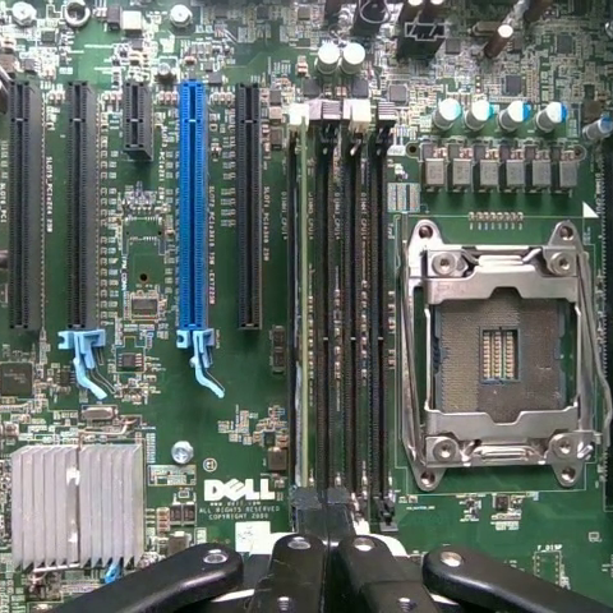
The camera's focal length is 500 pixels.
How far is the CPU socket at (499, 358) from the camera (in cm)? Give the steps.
True span: about 8.4 cm
Opposite edges: (497, 245), (501, 465)
Span in the image = sqrt((501 - 497)^2 + (465 - 245)^2) = 220 px
Distance = focal length * true span / span in the image = 500 * 8.4 / 220 = 19.1 cm
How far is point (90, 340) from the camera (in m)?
0.180
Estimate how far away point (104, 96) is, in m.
0.189
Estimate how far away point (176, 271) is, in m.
0.190
